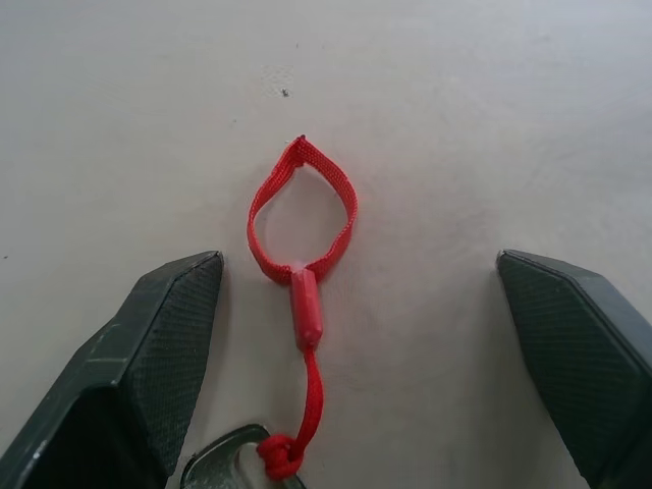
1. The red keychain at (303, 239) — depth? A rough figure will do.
11 cm
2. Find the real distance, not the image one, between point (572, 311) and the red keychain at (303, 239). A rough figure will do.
6 cm
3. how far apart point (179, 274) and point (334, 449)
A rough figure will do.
5 cm
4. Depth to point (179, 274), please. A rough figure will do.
8 cm
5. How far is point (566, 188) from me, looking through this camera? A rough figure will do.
11 cm
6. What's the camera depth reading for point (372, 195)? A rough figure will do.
12 cm
